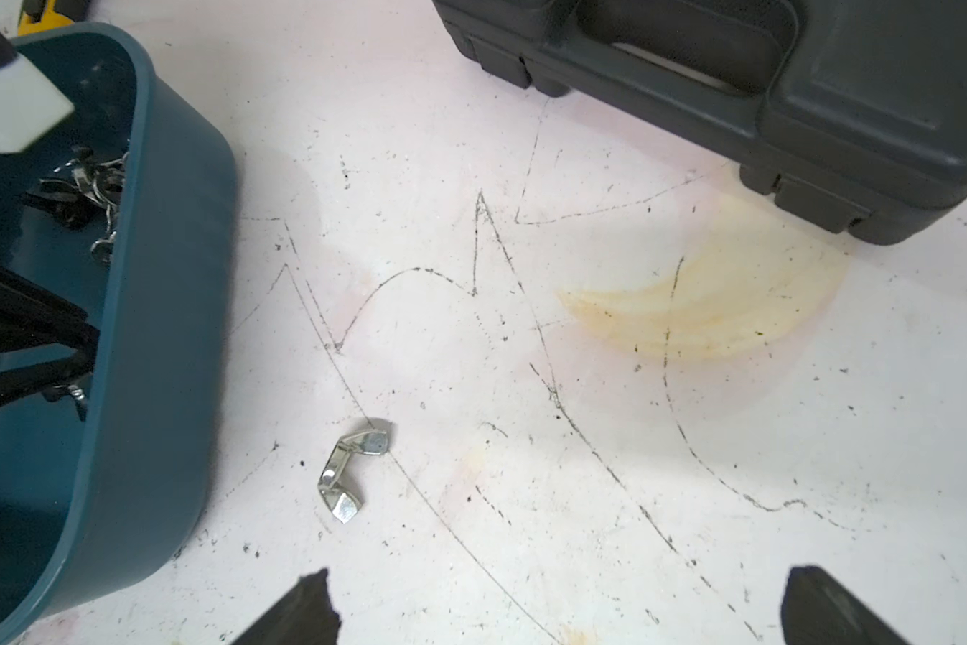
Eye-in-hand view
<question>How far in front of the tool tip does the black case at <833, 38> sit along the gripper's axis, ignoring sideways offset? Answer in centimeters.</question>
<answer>approx. 11.8 centimeters</answer>
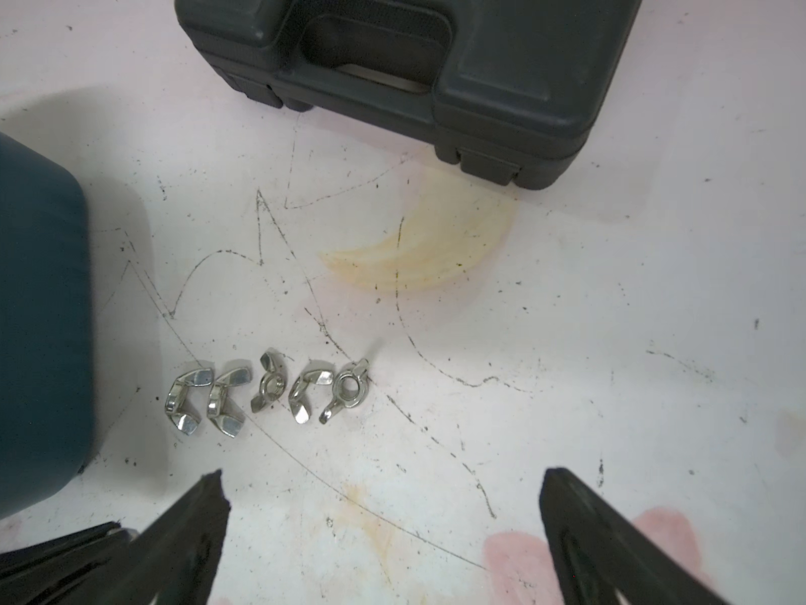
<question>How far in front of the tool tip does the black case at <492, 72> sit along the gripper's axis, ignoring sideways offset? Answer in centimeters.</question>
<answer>approx. 10.8 centimeters</answer>
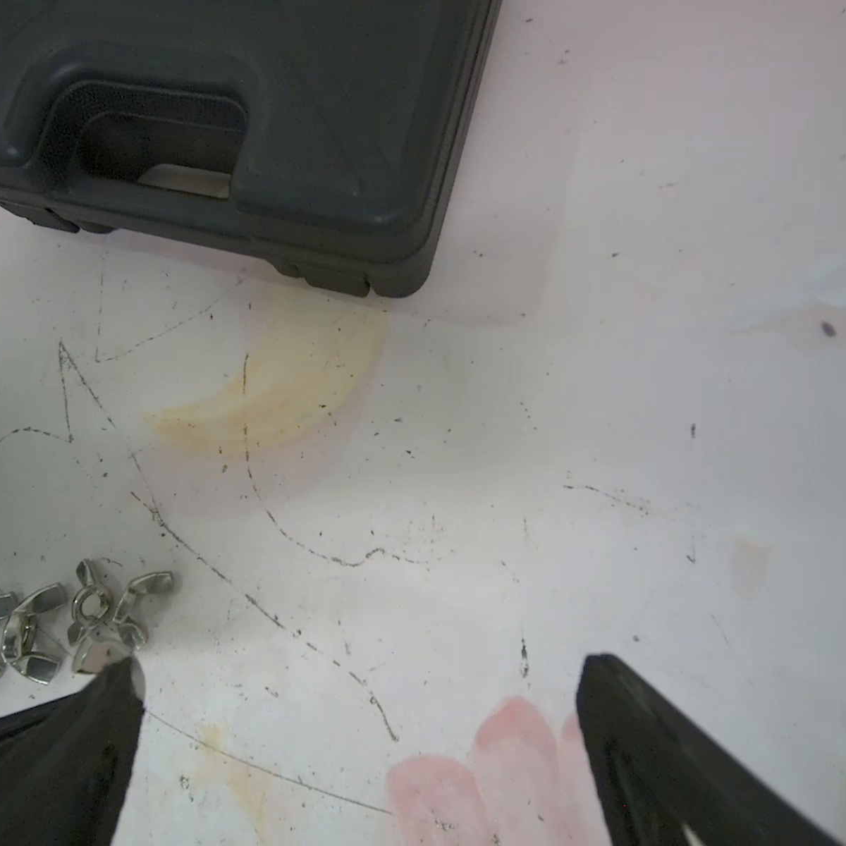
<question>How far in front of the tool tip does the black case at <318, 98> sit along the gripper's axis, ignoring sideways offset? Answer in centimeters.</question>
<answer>approx. 12.8 centimeters</answer>
